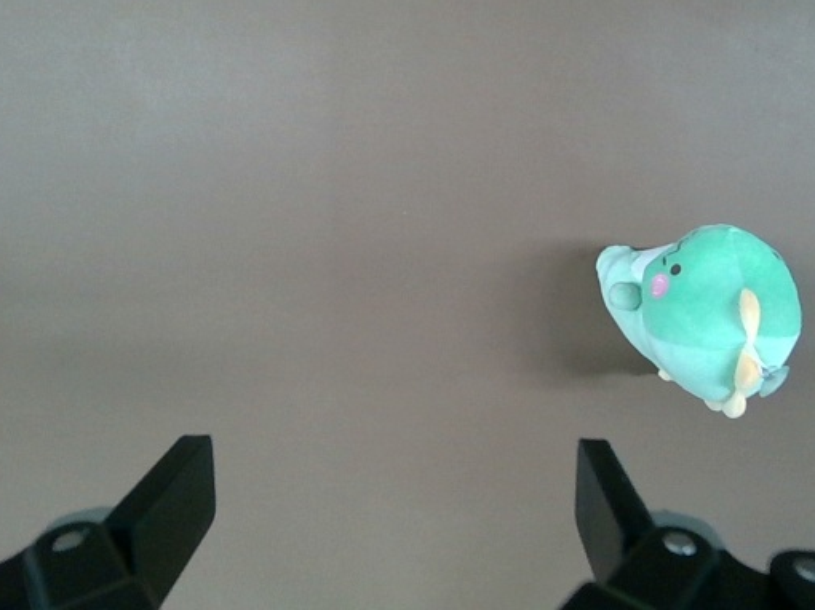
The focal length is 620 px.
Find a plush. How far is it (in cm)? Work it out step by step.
Location: (705, 305)
Edge pixels: (667, 244), (771, 394)
Size in the image = √((771 − 667)² + (394 − 244)²) = 183 px
True size ≈ 12.1 cm
Distance from the camera = focal length × true size / size in the image = 620 × 12.1 / 183 = 41.0 cm
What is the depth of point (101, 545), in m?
0.108
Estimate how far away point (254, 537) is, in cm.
62.6
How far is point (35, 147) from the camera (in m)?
0.584
